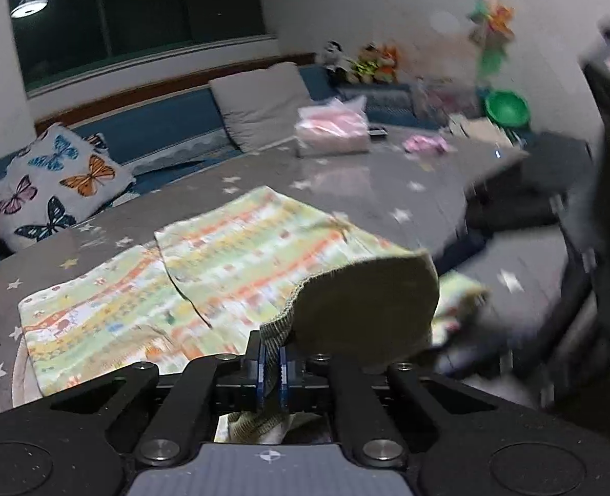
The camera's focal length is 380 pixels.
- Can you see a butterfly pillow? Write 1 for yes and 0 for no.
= 1
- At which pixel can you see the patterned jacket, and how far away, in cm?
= (187, 293), 32.9cm
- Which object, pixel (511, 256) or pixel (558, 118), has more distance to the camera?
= pixel (558, 118)
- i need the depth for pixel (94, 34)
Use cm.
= 206.0
